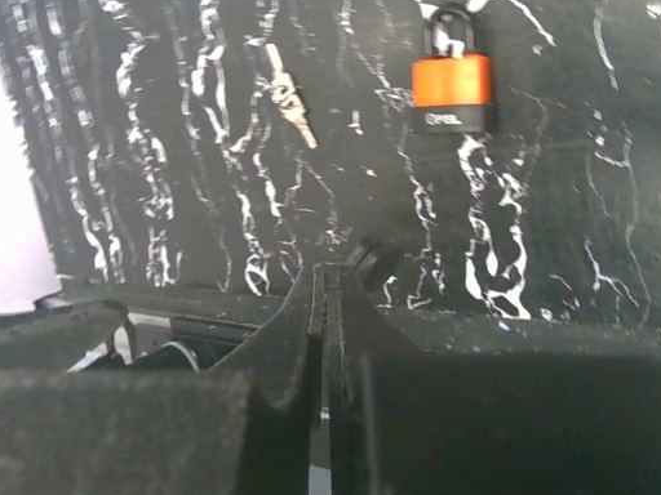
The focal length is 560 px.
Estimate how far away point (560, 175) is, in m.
0.305
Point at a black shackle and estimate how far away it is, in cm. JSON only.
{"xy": [451, 10], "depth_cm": 31.7}
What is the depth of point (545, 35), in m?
0.292
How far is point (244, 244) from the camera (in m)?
0.475
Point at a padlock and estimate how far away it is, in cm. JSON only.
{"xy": [451, 79], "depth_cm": 30.7}
